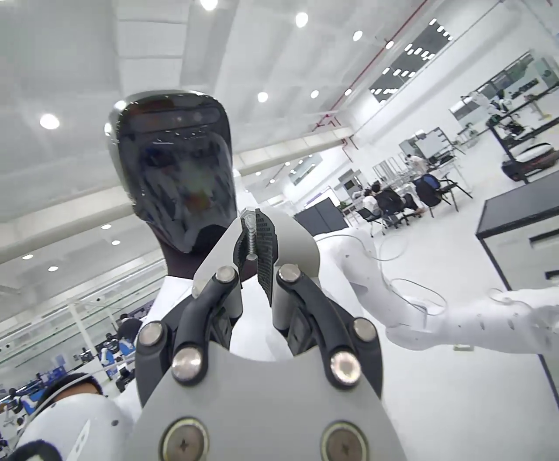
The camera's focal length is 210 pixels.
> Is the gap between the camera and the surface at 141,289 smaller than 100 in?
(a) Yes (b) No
b
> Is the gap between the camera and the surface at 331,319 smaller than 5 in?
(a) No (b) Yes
b
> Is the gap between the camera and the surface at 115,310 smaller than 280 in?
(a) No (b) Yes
b
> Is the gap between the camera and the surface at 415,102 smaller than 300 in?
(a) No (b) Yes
b
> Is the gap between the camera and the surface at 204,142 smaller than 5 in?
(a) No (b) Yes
a
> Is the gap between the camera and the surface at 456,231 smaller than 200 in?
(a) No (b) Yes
b
